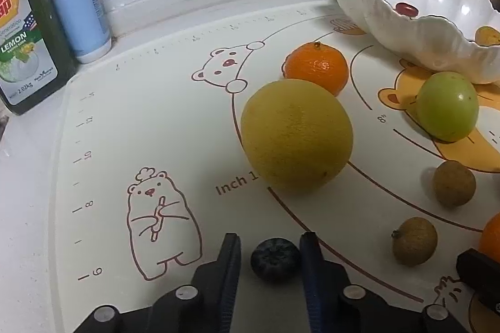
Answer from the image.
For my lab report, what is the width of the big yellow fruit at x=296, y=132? Around 5.0 cm, I'd say.
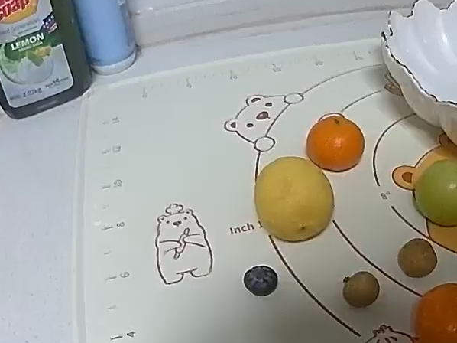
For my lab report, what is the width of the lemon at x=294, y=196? Around 5.3 cm, I'd say.
